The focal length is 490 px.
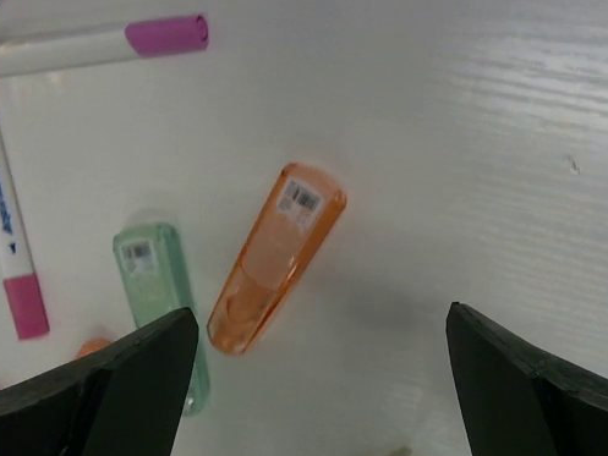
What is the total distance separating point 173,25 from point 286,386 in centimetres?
15.4

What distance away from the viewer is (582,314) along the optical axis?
0.166 metres

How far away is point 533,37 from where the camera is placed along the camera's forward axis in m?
0.165

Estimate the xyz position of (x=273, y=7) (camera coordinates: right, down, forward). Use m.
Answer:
(-0.011, -0.084, 0.191)

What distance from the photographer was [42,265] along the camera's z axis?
0.768 feet

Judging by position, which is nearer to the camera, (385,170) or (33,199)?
(385,170)

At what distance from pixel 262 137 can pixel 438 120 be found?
0.069 meters

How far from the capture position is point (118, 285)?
0.730ft

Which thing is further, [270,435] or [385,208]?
[270,435]

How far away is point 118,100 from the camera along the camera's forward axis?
0.703 ft

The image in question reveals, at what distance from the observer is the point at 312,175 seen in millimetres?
181

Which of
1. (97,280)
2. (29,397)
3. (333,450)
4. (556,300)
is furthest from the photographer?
(97,280)

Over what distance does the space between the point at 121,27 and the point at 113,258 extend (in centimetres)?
9.8

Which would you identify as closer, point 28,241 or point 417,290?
point 417,290

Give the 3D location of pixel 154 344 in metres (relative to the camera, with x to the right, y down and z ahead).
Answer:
(-0.036, 0.028, 0.118)

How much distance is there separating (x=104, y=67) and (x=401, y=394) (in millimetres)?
185

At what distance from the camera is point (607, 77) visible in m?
0.159

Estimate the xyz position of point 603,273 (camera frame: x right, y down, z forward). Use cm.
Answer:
(10.7, 1.6, 16.3)

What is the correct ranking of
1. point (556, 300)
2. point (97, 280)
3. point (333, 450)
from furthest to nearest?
point (97, 280), point (333, 450), point (556, 300)

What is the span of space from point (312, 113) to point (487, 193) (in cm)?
7.3

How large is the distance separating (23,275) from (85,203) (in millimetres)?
48

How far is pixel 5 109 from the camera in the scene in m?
0.232

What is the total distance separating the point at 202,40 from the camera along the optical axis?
0.197 m
